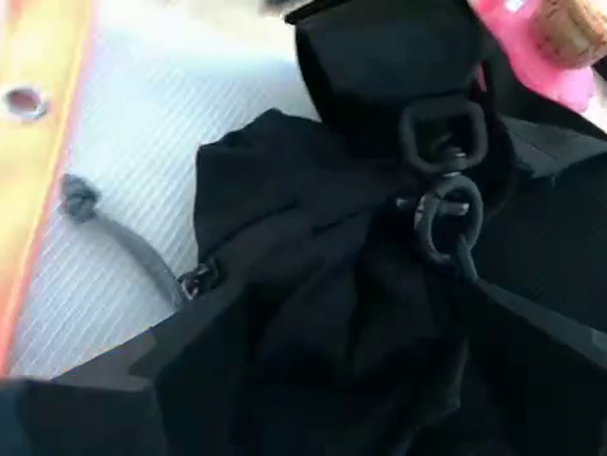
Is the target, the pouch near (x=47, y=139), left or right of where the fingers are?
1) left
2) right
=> 1
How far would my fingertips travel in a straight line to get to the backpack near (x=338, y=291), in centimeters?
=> 0.7 cm.
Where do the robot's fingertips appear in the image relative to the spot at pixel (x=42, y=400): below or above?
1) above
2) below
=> 1
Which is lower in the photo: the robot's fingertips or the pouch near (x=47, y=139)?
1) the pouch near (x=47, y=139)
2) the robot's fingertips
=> 2
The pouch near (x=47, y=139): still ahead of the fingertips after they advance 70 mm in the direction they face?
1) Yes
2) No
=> 2
